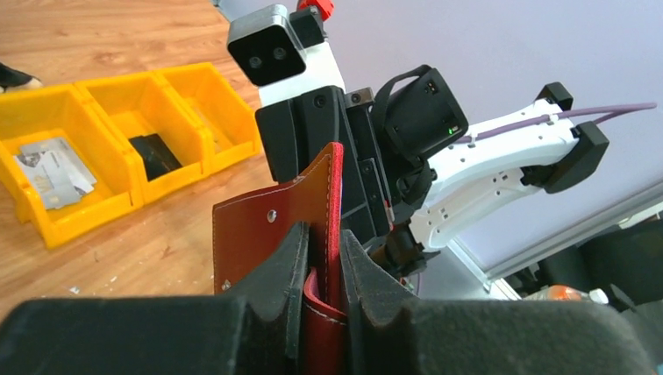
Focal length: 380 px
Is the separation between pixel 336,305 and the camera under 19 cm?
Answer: yes
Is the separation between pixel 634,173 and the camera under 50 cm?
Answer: no
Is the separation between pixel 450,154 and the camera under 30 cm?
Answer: no
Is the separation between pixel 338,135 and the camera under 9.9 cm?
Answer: no
